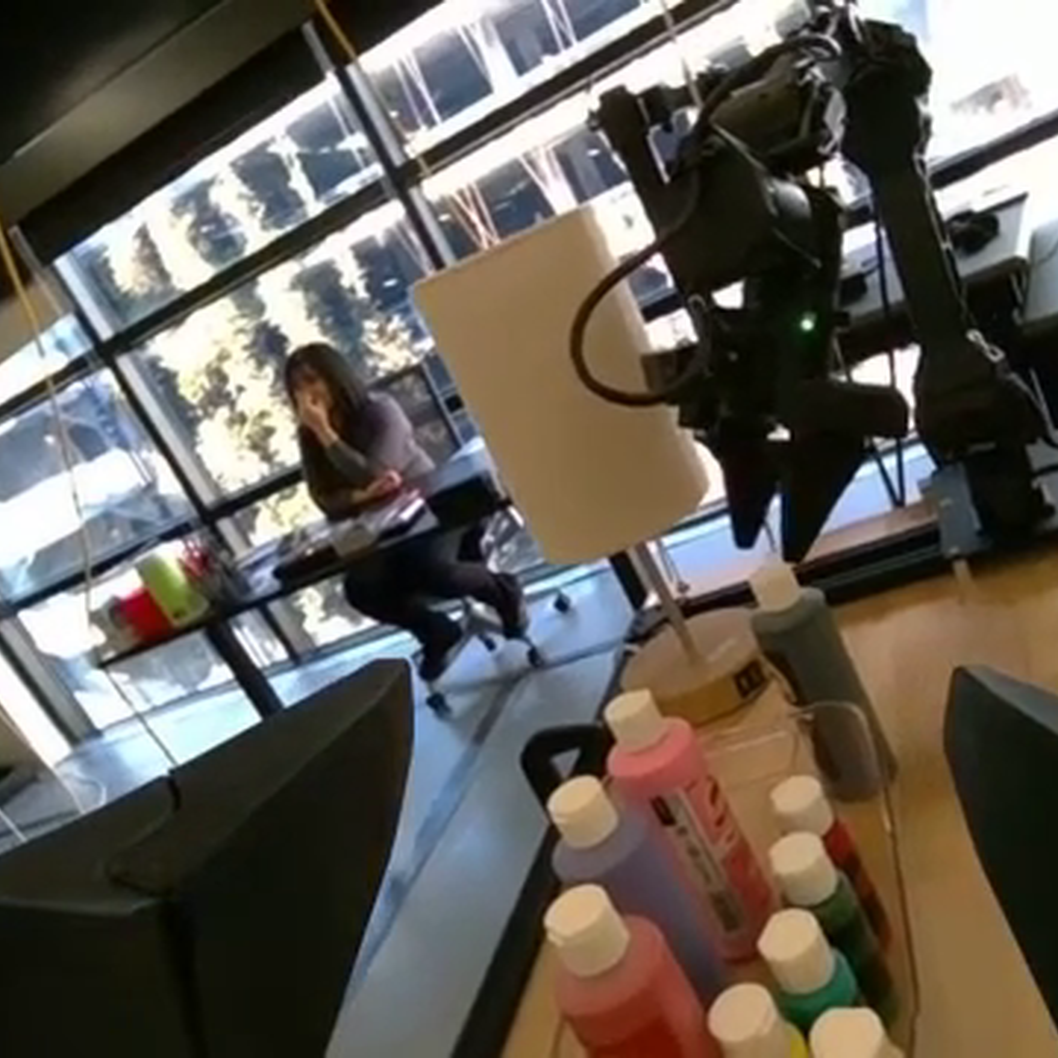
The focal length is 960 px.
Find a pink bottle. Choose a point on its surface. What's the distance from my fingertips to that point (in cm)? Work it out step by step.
Where the fingertips would meet: at (676, 705), depth ≈ 11.0 cm
Pink bottle: at (659, 768), depth ≈ 49.5 cm
Ahead = object depth - fingertip depth = 49.5 - 11.0 = 38.5 cm
Right of the fingertips ≈ 2.7 cm
Down from the fingertips ≈ 10.0 cm
Straight-line distance = sqrt(ahead^2 + right^2 + down^2) = sqrt(38.5^2 + 2.7^2 + 10.0^2) = 39.9 cm
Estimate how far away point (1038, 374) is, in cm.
114.4
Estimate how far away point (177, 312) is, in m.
3.800
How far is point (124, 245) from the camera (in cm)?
374.9
